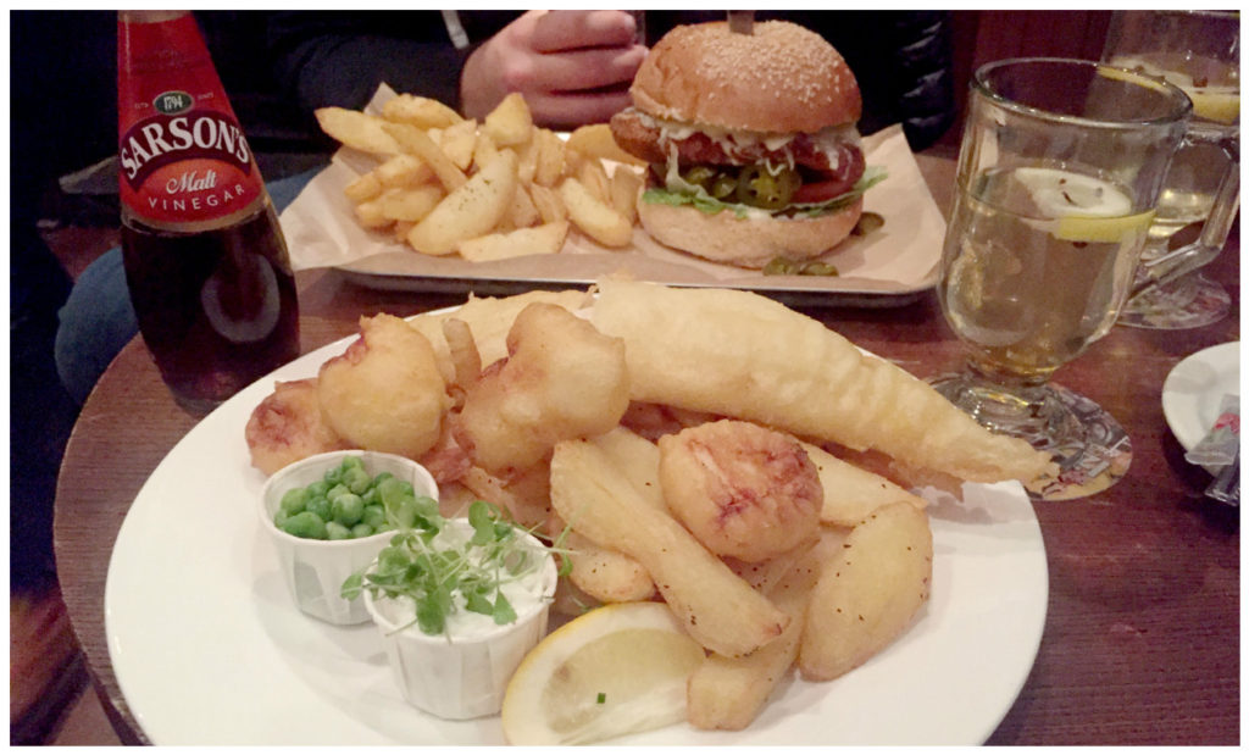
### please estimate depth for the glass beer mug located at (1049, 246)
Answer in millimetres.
446 mm

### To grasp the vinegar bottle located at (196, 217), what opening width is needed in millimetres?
58 mm

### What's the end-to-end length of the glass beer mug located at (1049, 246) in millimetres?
166 mm

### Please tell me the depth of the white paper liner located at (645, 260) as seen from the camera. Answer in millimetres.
619 mm

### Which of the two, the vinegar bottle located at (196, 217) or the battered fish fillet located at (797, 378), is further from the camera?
The vinegar bottle

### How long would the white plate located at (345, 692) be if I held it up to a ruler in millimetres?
275 mm

